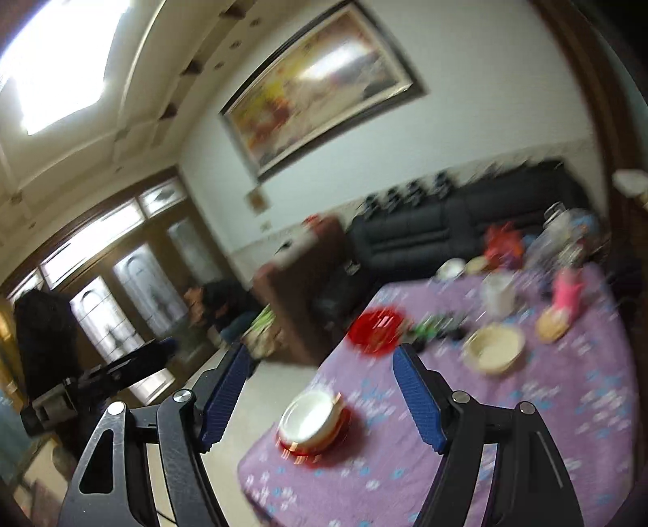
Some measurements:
At which pixel can you see a red plate, and how far away, in metres?
=> (340, 434), 0.45 m
Give a pixel on a cream bowl, and its distance along the optical axis in metres.
=> (493, 348), 0.49 m
The red bowl at (376, 328) — depth?
=> 0.80 m
Point to a white bowl.
=> (309, 417)
